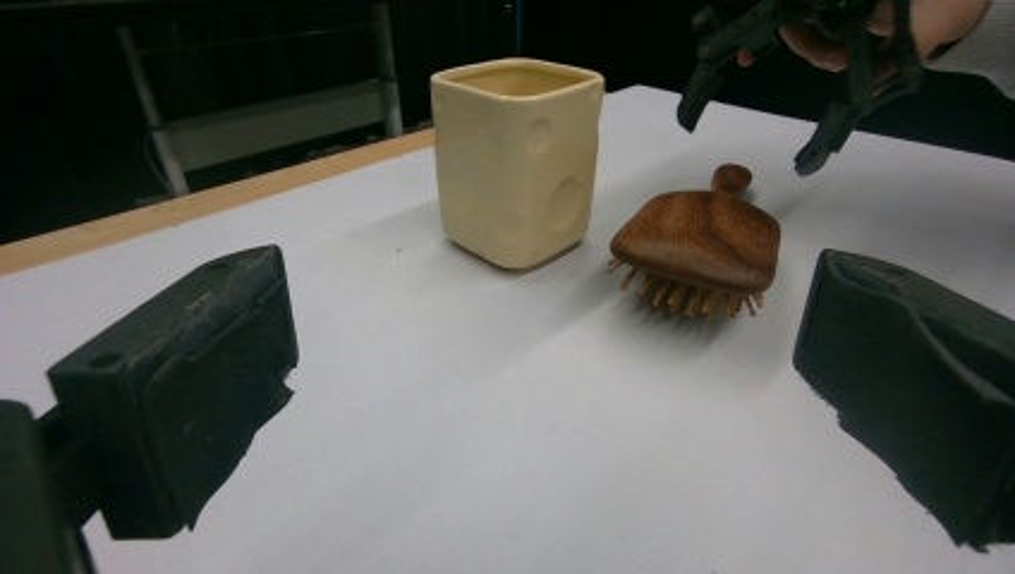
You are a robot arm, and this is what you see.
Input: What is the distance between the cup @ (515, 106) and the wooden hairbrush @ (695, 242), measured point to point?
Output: approximately 4.5 in
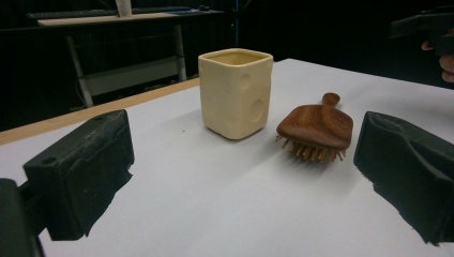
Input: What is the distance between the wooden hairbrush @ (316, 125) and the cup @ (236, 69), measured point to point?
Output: approximately 4.5 in
